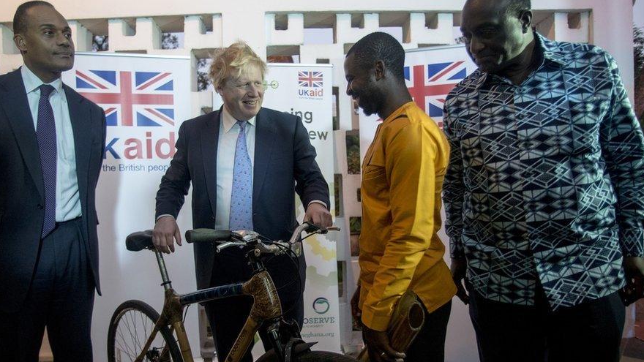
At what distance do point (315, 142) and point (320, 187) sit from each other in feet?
3.51

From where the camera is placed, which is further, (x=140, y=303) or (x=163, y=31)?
(x=163, y=31)

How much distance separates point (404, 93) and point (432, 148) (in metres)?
0.25

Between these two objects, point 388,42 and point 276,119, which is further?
point 276,119

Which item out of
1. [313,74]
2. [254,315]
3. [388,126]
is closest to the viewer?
[388,126]

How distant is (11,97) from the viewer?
6.57 ft

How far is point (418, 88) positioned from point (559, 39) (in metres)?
1.22

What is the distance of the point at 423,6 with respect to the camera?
3439 mm

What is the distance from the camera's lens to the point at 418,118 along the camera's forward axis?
1.41 metres

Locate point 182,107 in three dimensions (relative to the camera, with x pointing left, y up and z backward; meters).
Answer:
(0.89, 0.47, -3.13)

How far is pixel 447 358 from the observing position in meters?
3.18

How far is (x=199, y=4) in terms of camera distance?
342 cm

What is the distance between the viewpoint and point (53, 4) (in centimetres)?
337

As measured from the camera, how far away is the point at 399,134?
1.38 meters

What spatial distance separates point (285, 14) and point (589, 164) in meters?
2.62

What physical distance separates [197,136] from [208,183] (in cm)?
24

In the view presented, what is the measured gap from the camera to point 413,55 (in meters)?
3.18

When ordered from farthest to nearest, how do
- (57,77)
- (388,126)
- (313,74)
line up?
(313,74) → (57,77) → (388,126)

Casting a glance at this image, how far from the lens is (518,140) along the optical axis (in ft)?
4.75

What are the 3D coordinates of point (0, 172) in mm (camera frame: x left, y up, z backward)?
(1279, 32, -1949)

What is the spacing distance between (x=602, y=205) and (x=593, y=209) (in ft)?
0.11

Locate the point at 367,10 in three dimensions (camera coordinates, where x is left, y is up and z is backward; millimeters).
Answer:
(-315, 1192, -3460)
